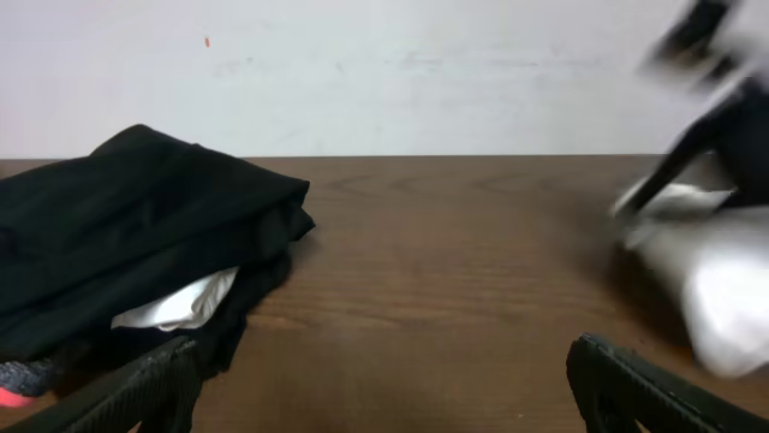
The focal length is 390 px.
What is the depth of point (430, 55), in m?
0.540
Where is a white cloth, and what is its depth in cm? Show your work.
Pixel: (183, 310)
Edge pixels: (173, 293), (188, 328)
Size in pixels = √((188 − 173)² + (328 − 293)²) = 38 px
Actual size ≈ 2.5 cm
Depth = focal length × actual size / size in pixels = 390 × 2.5 / 38 = 25.7 cm
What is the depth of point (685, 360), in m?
0.292
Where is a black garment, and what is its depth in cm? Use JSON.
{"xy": [132, 218], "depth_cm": 27.3}
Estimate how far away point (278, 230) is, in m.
0.332
